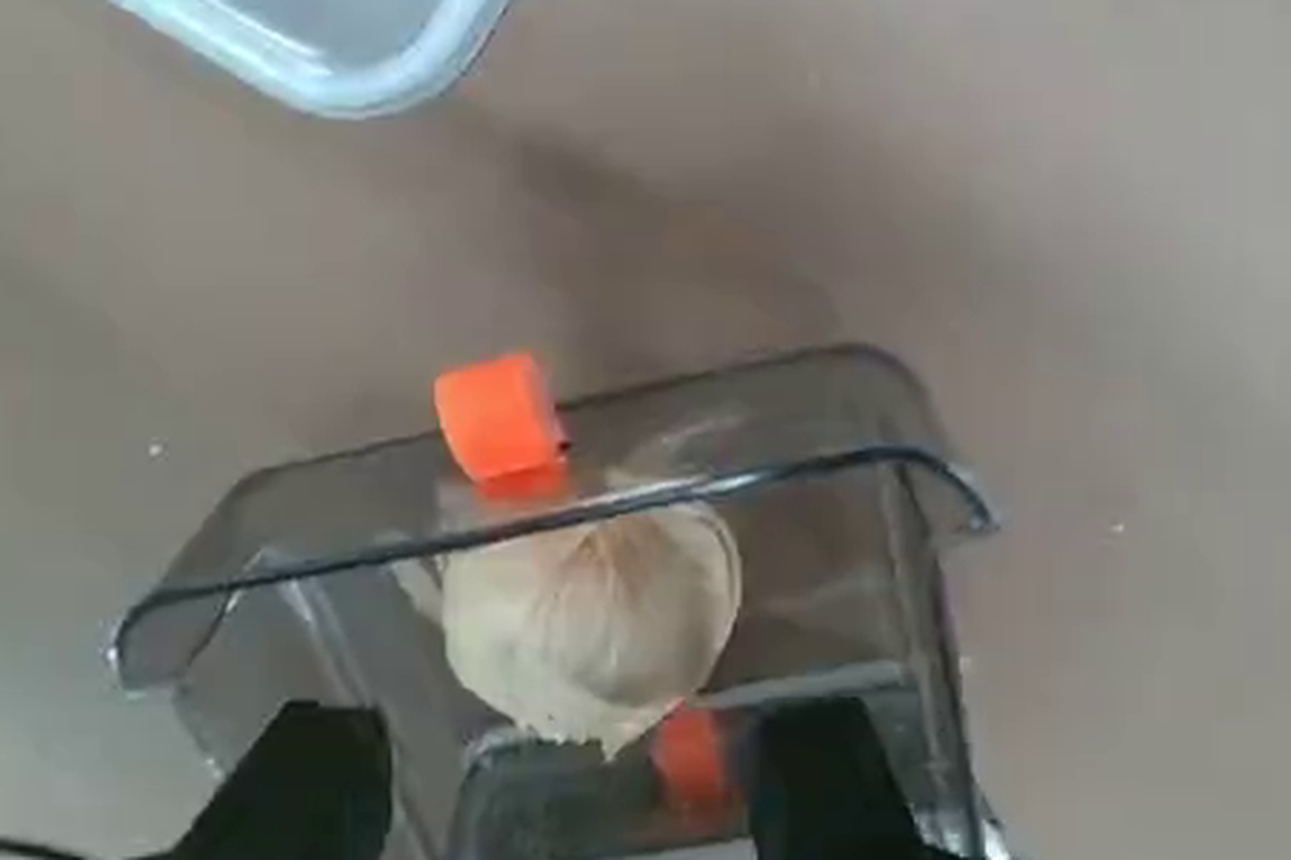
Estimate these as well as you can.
Looking through the camera, the orange knob is about 16.3 cm away.
Side to side, the width of the orange knob is about 1.7 cm.
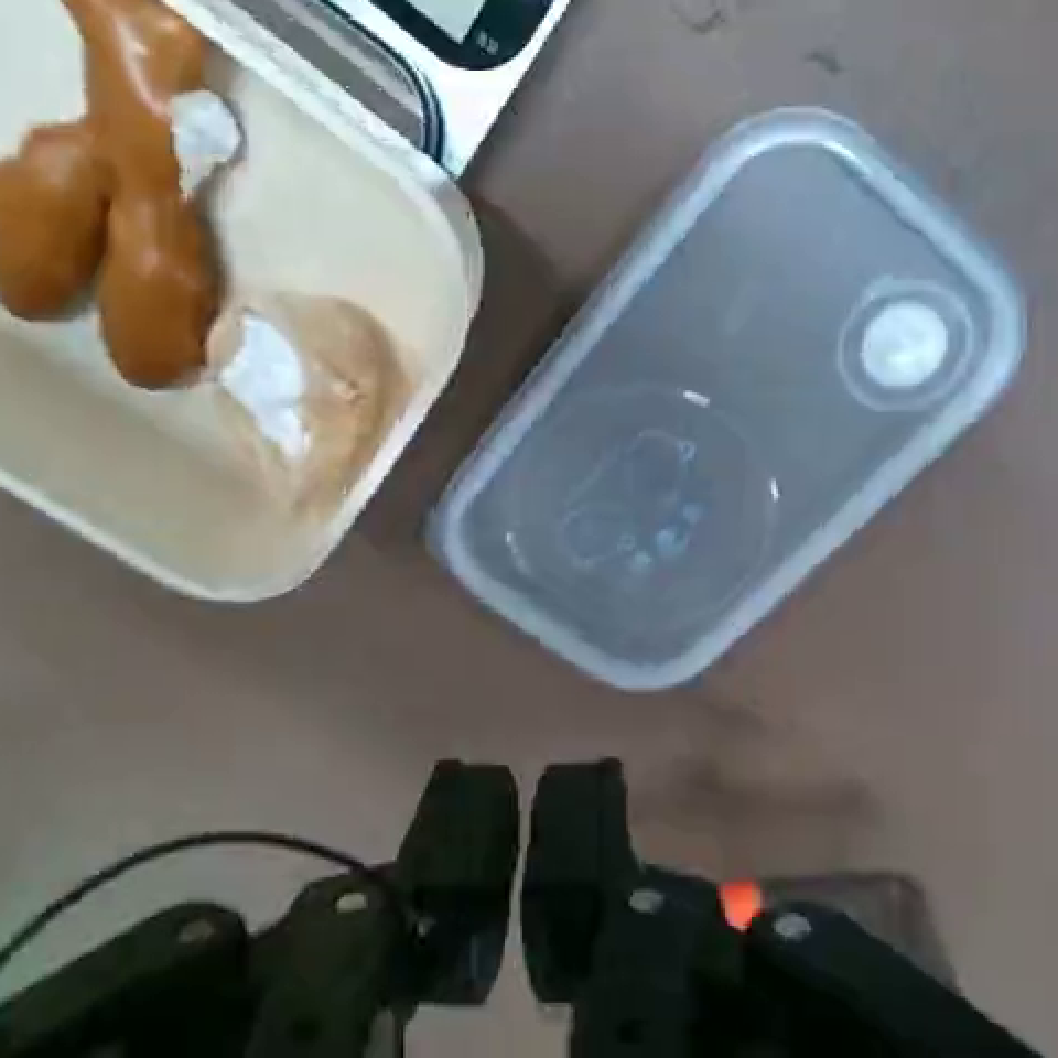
Looking through the camera, the translucent plate is about 27.2 cm away.
Side to side, the width of the translucent plate is about 11.8 cm.
